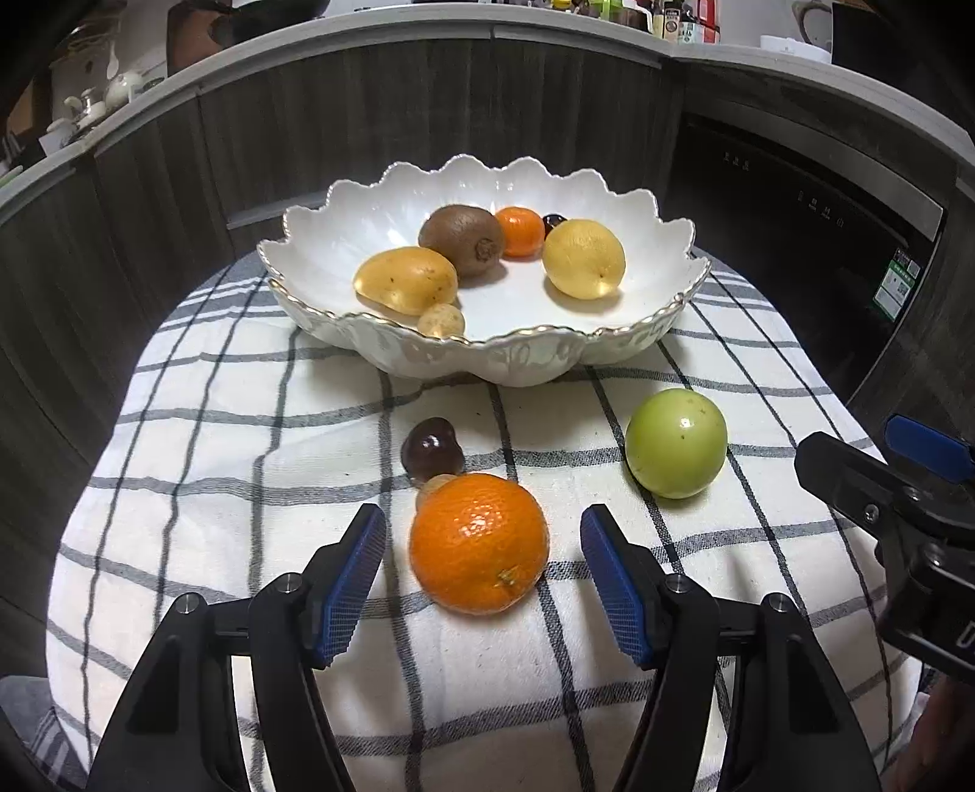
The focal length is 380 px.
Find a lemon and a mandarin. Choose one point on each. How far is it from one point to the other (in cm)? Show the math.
Lemon: at (584, 259), depth ≈ 20.7 cm
Mandarin: at (479, 537), depth ≈ 10.2 cm
Offset across the image ≈ 14.2 cm
Depth offset = 20.7 - 10.2 = 10.5 cm
Straight-line distance = sqrt(offset across the image^2 + depth offset^2) = sqrt(14.2^2 + 10.5^2) = 17.7 cm
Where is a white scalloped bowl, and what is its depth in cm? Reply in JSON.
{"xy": [526, 334], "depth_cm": 12.4}
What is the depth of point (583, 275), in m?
0.212
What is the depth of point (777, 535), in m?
0.138
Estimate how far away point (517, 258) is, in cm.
27.7
